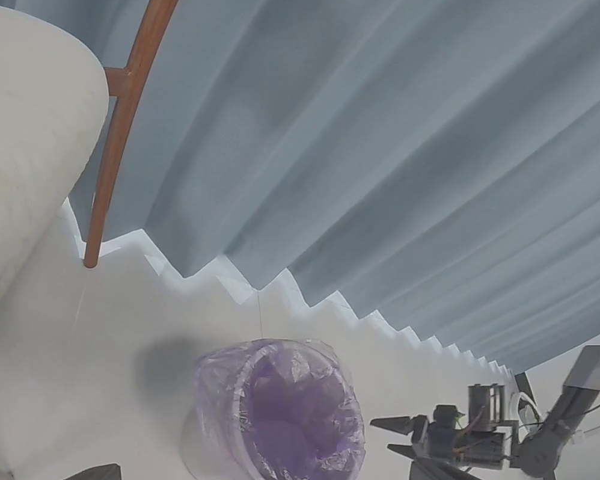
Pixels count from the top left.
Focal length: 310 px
How much distance separates the camera from the point at (199, 477) (centimetres)? Just the number.
41.0
How much distance separates the camera from the point at (9, 240) (centimetres)? Just the number.
10.1
How much distance separates the camera from the point at (421, 292) (centimetres)? Just the number.
95.4
How much distance separates the camera from the point at (261, 364) (centimetres)? Just the number.
38.0
How much distance separates the camera from the point at (414, 253) (centimetres)? Just the number.
82.9
